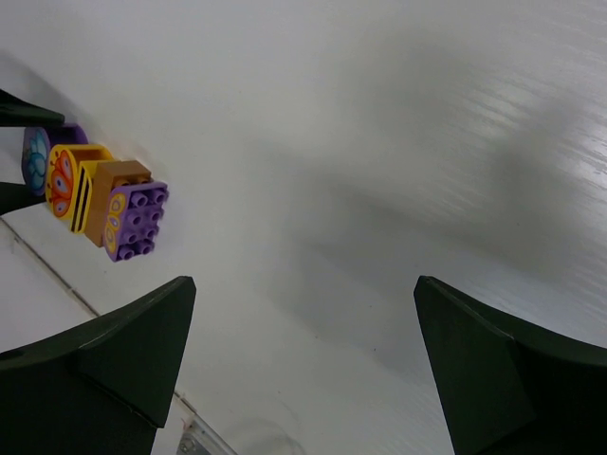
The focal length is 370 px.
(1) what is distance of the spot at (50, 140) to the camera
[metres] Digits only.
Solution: 0.289
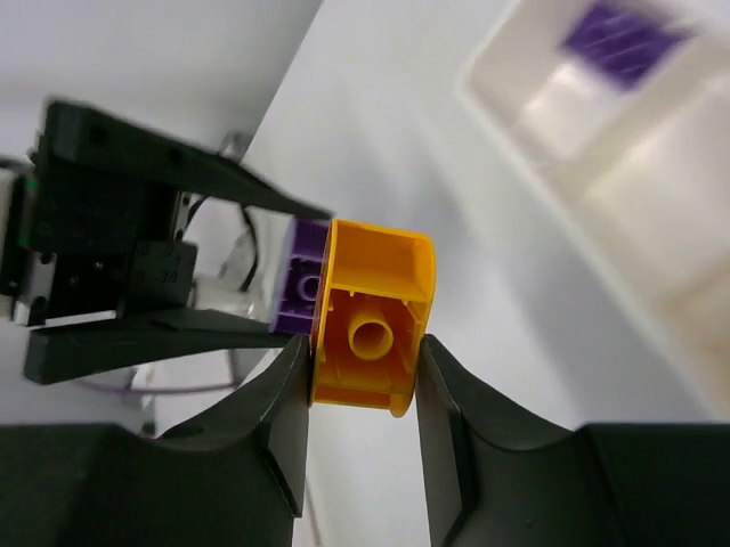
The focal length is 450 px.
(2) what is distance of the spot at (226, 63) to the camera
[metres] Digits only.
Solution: 0.693
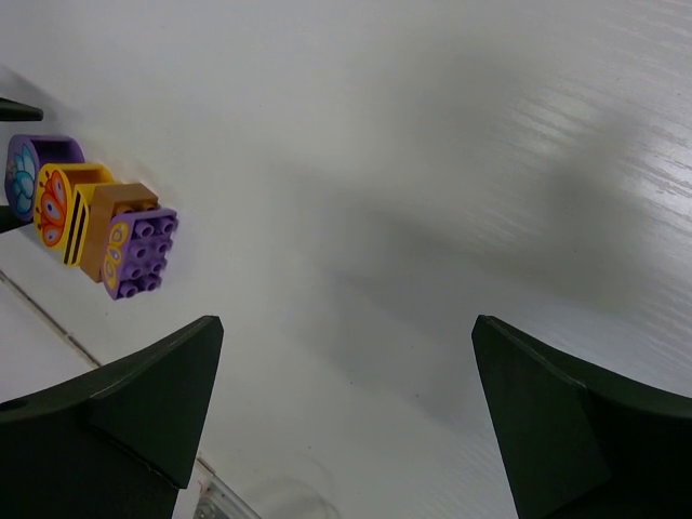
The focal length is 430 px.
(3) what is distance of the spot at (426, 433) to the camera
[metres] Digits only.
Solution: 0.212
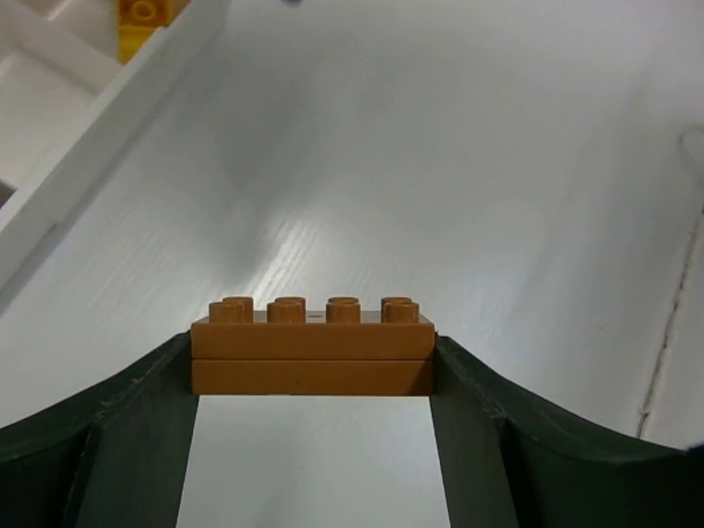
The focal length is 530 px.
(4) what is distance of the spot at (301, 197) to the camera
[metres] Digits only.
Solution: 0.339
